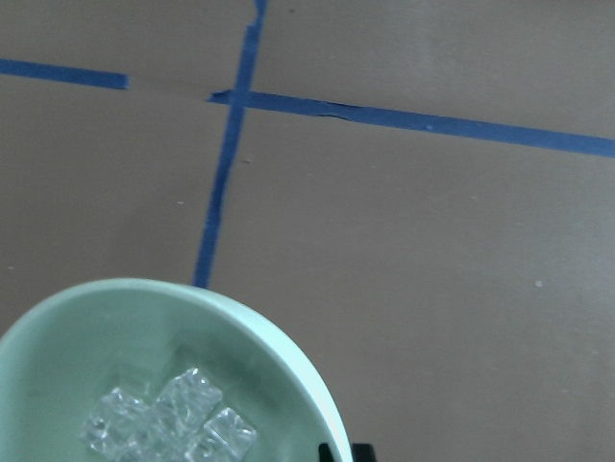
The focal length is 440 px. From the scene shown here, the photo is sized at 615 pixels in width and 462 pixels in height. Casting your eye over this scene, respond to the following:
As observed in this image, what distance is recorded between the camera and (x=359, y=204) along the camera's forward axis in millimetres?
254

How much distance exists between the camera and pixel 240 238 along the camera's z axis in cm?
25.9

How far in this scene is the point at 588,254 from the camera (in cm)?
24.3

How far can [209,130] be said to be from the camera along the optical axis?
0.870 feet

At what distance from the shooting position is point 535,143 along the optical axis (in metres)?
0.249

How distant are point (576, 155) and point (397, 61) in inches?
4.45

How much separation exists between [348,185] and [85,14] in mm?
198

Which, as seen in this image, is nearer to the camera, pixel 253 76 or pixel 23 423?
pixel 23 423

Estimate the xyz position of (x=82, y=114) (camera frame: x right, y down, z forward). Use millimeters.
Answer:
(-139, -71, 273)

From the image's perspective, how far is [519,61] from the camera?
0.830 feet

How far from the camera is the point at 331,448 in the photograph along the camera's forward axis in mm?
169

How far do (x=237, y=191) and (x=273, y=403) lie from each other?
124 mm

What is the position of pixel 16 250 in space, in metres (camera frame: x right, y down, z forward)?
(-0.178, 0.013, 0.270)

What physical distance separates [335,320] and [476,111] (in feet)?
0.469

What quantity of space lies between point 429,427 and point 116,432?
15.6cm

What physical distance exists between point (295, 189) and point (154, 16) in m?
0.140

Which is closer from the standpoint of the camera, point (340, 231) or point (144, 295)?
point (144, 295)

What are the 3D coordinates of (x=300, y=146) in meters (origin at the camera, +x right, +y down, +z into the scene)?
(-0.005, -0.048, 0.259)

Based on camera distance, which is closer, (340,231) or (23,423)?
(23,423)

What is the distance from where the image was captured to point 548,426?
0.776 ft

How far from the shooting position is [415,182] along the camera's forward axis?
0.252 metres
